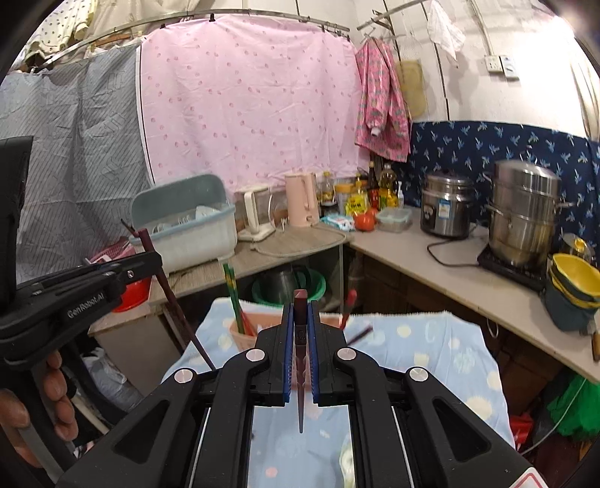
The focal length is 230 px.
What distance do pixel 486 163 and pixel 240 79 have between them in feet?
3.90

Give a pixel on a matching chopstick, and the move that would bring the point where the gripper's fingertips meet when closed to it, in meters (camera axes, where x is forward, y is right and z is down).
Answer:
[300,300], offset (-0.010, -0.002, -0.012)

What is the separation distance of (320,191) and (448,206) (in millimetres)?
675

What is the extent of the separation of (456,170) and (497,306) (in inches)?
30.52

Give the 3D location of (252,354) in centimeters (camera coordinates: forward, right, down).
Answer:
(7.6, -1.7, 3.6)

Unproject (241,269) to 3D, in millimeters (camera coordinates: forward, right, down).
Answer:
(764, -203, 56)

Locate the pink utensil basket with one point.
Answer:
(243,333)

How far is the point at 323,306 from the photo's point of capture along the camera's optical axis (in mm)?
1072

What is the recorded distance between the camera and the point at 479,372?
1.038 ft

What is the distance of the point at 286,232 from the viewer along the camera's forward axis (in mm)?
1037

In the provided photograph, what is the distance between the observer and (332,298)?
1115mm

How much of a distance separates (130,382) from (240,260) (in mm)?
784

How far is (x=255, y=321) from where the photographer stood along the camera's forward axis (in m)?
0.42

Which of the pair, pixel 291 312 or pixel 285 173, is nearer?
pixel 291 312

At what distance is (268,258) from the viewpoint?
0.82 meters

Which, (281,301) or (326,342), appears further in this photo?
(281,301)

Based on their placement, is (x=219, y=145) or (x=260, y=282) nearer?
(x=219, y=145)

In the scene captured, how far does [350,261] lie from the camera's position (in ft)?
3.60

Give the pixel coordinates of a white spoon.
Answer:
[346, 462]

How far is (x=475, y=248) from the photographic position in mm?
751
